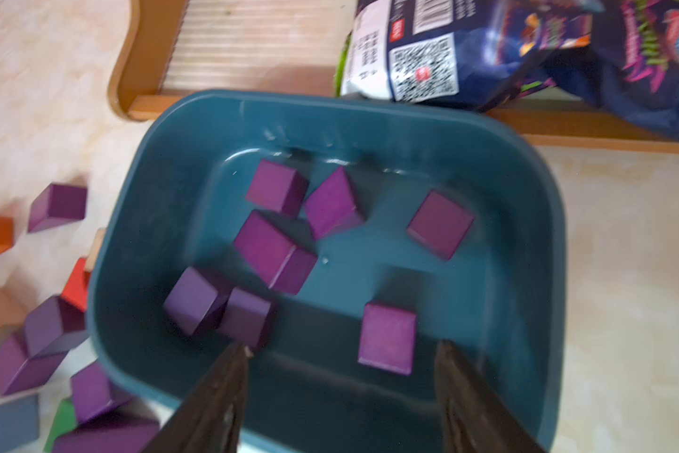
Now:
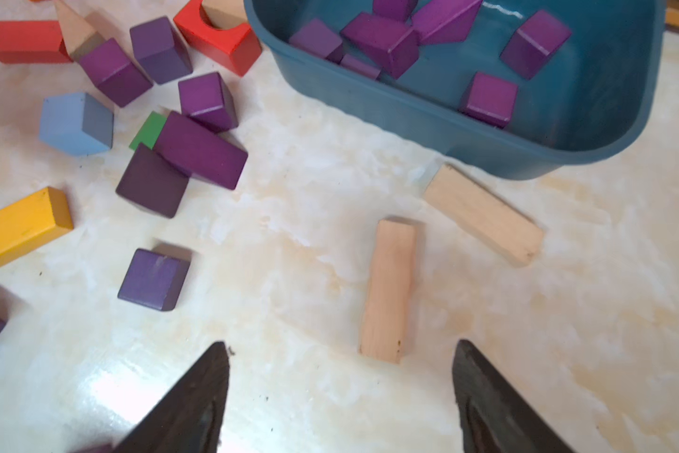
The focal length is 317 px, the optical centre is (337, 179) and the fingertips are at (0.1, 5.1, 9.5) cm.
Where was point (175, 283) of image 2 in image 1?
out of view
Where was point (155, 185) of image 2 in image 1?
out of view
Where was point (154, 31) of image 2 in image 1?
[40, 322]
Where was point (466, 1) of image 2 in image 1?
[342, 209]
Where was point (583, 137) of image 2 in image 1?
[508, 386]
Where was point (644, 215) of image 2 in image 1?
[622, 438]
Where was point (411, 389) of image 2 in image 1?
out of view
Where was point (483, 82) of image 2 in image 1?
[373, 318]
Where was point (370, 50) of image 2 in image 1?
[257, 275]
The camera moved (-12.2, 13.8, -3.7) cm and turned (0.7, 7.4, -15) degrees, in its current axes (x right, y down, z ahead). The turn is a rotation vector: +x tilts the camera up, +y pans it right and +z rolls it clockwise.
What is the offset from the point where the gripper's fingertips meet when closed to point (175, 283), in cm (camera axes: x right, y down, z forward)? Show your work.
Match in image 1: out of view, so can't triangulate
Depth by eye ≈ 19.9 cm
Right of the camera ≈ -10.2 cm
Down from the camera ≈ 6.1 cm
From the fingertips = (right, down, depth) − fingertips = (-10.2, 6.1, 19.9) − (0.1, 5.1, 9.5) = (-10.3, 1.0, 10.4) cm
Between the fingers? no
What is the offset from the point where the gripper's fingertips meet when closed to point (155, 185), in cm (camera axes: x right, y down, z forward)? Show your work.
Match in image 1: out of view, so can't triangulate
Depth by eye ≈ 19.7 cm
Right of the camera = (x − centre x) × depth ÷ focal length = (155 − 337) × 19.7 ÷ 317 = -11.3 cm
Down from the camera = (y − centre y) × depth ÷ focal length = (185 − 179) × 19.7 ÷ 317 = 0.4 cm
From the fingertips = (right, down, depth) − fingertips = (-11.3, 0.4, 19.7) − (0.1, 5.1, 9.5) = (-11.4, -4.7, 10.2) cm
Between the fingers? no
